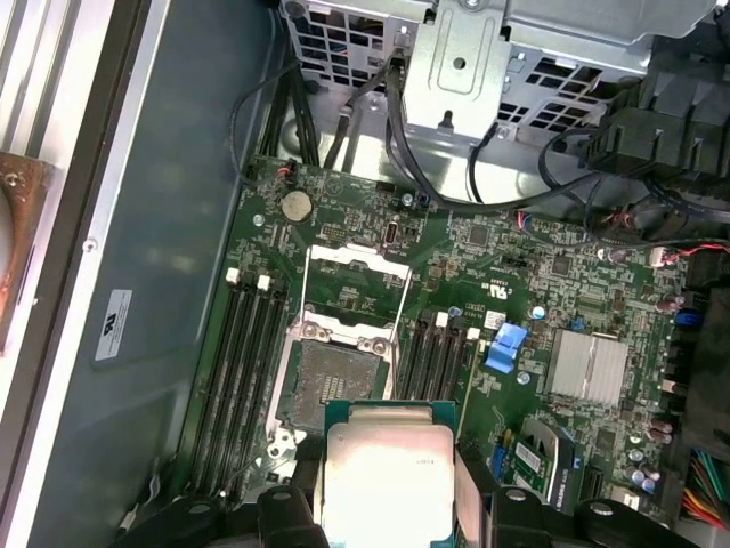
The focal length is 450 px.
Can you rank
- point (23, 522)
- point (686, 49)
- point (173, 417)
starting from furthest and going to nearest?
point (173, 417) → point (686, 49) → point (23, 522)

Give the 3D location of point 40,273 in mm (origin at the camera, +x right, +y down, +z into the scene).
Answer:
(-108, -2, 150)

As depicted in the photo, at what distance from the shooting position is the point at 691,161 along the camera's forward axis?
23.0 centimetres

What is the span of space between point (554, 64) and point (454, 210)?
99mm

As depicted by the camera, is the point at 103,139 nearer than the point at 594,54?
Yes

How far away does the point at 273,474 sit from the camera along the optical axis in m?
0.293

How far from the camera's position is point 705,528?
0.874 ft

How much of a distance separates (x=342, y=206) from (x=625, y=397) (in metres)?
0.226

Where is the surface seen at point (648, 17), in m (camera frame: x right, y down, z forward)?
(0.135, -0.123, 0.212)

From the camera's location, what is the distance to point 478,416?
29.5cm

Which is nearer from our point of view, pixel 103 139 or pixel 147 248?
pixel 103 139

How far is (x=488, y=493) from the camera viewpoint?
0.372 ft

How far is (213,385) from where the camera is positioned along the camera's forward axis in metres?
0.295

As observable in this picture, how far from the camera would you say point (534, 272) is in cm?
30.1

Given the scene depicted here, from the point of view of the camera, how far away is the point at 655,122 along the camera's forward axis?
0.230 meters

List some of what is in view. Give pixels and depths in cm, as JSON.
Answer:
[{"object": "green motherboard", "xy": [512, 262], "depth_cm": 29.4}, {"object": "cpu cover", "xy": [355, 250], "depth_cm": 30.2}]

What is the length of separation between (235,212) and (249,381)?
113 millimetres

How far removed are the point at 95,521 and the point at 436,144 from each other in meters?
0.299
